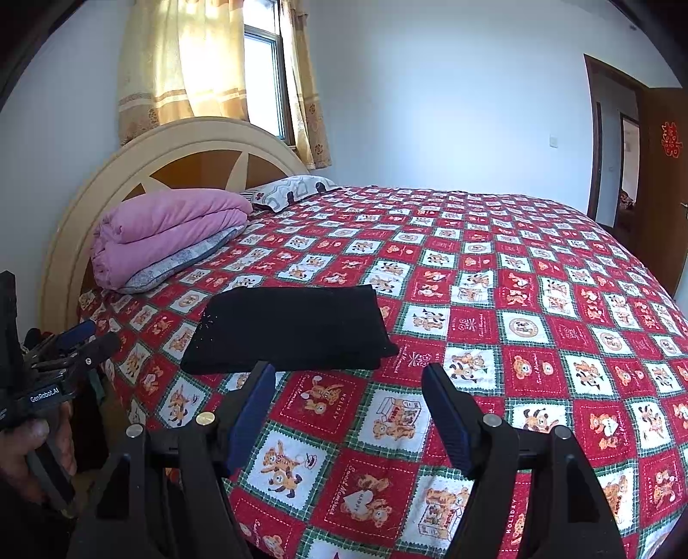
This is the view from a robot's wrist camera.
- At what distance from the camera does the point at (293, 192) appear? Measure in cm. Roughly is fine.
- 121cm
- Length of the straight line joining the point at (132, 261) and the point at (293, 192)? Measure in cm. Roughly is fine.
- 85cm
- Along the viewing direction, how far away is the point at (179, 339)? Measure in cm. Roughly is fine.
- 42cm
